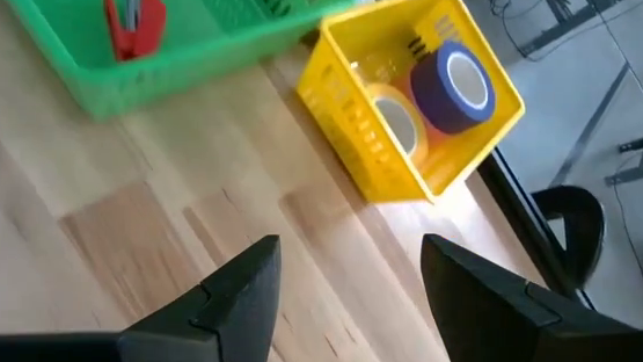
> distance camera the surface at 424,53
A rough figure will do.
30 cm.
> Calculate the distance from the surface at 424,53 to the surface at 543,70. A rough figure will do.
295 cm.
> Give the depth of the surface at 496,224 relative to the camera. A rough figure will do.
32 cm.
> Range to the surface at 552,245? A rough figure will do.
32 cm.
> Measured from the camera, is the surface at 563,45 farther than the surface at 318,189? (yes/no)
Yes.
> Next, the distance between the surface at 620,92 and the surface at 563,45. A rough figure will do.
84 cm.
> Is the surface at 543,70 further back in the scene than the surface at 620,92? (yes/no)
No.
